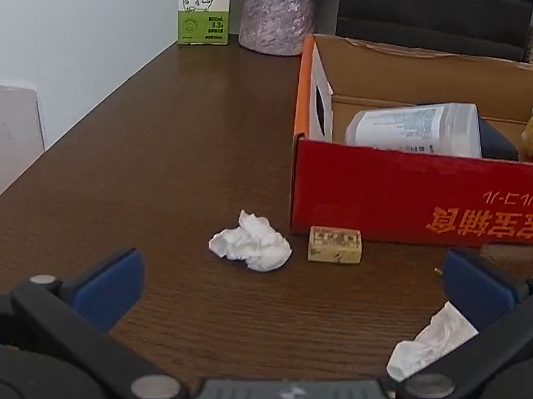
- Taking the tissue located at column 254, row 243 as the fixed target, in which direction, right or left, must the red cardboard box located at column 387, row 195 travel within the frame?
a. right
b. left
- b. left
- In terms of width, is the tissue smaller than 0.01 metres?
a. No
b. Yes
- a. No
